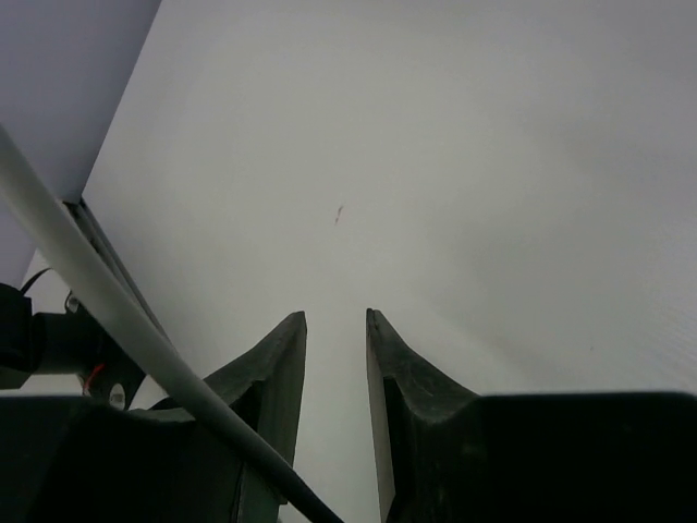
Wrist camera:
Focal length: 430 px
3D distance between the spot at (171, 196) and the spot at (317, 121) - 19.7 centimeters
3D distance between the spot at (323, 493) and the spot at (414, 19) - 30.1 centimeters
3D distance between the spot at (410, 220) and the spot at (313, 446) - 15.1 centimeters
